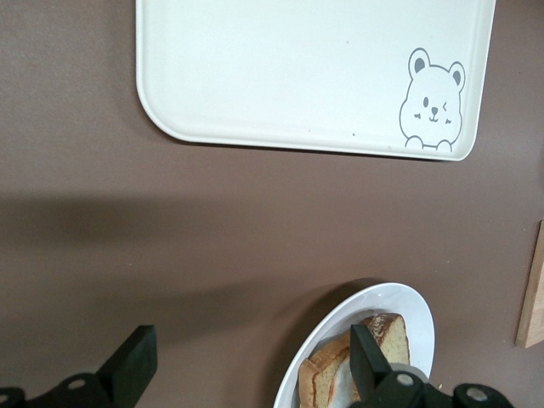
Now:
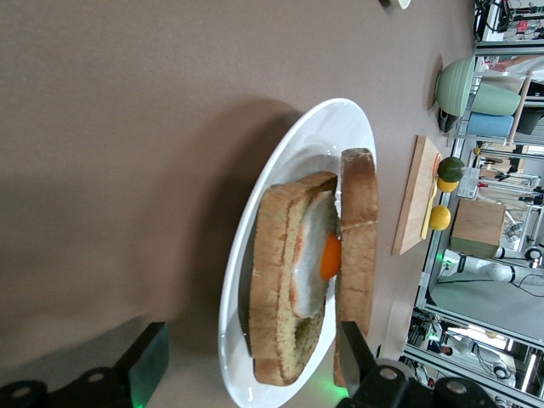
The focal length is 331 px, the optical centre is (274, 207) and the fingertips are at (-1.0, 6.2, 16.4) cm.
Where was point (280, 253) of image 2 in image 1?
[311, 401]
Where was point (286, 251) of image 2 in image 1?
[318, 398]
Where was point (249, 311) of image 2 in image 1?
out of view
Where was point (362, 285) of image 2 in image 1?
out of view
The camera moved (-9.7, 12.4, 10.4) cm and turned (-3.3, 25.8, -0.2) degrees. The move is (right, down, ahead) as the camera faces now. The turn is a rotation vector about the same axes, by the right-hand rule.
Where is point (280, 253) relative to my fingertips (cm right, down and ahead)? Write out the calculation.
Match in image 1: (311, 401)
Lens distortion: small
Without the rotation = (311, 401) rotated by (3.3, -25.8, 0.2) degrees = (158, 385)
Parallax in y = 385 - 253 = 132 px
Pixels from centre = 385 - 207 = 178 px
Depth = (focal length * move down - pixels from centre * move ahead) / parallax = (331 * 12.4 - 178 * 10.4) / 132 = (4104.4 - 1851.2) / 132 = 2253.2 / 132 = 17.1 cm
Right of the camera = (x - centre x) * depth / focal length = (280 - 274) * 17.1 / 331 = 0.3 cm
Down from the camera = (y - centre y) * depth / focal length = (253 - 207) * 17.1 / 331 = 2.4 cm
Offset = (right, down, depth) - fingertips = (0.3, 2.4, 17.1) - (-1.0, 6.2, 16.4) = (1.3, -3.8, 0.7) cm
Is that point where the fingertips would close? no
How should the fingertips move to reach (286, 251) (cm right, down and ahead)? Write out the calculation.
Match in image 1: (318, 398)
Lens distortion: small
Without the rotation = (318, 398) rotated by (3.3, -25.8, 0.2) degrees = (165, 381)
Parallax in y = 381 - 251 = 130 px
Pixels from centre = 381 - 207 = 174 px
Depth = (focal length * move down - pixels from centre * move ahead) / parallax = (331 * 12.4 - 174 * 10.4) / 130 = (4104.4 - 1809.6) / 130 = 2294.8 / 130 = 17.7 cm
Right of the camera = (x - centre x) * depth / focal length = (286 - 274) * 17.7 / 331 = 0.6 cm
Down from the camera = (y - centre y) * depth / focal length = (251 - 207) * 17.7 / 331 = 2.4 cm
Offset = (right, down, depth) - fingertips = (0.6, 2.4, 17.7) - (-1.0, 6.2, 16.4) = (1.6, -3.8, 1.3) cm
Is that point where the fingertips would close? no
